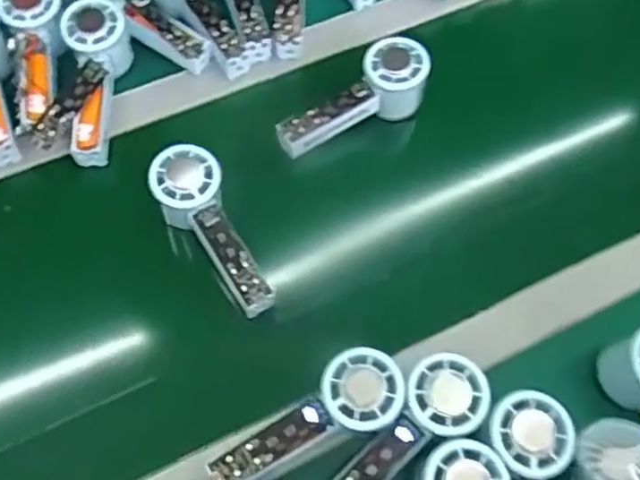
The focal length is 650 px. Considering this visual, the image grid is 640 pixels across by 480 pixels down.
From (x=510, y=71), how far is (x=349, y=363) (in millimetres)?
1503

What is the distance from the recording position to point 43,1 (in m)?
0.603

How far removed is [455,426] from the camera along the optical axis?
0.457 m

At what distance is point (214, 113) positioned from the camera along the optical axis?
69.9 cm

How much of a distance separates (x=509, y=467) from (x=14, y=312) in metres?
0.632

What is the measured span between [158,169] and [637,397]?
0.421 m

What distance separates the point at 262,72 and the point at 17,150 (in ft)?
0.794

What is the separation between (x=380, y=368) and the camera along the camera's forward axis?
46.7 cm

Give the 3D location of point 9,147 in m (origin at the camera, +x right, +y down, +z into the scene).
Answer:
(-0.277, -0.082, 0.572)

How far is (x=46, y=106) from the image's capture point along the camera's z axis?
585 mm

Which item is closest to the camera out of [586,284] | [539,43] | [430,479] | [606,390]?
[430,479]

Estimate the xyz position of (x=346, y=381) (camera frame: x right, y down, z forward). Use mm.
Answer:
(19, 100, 464)

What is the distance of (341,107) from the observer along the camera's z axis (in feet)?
1.954

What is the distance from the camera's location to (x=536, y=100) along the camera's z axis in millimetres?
1792

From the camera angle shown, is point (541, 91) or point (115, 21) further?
point (541, 91)

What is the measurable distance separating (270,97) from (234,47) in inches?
3.78

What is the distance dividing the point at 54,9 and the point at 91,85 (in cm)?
9.2

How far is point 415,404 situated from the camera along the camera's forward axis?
46.1cm

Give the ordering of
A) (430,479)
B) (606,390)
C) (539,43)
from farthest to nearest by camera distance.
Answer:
(539,43) > (606,390) > (430,479)

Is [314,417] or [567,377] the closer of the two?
[314,417]

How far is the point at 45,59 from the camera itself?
60.2cm

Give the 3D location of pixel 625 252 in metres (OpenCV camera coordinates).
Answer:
(0.272, 0.011, 0.589)

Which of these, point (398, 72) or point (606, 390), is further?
point (398, 72)
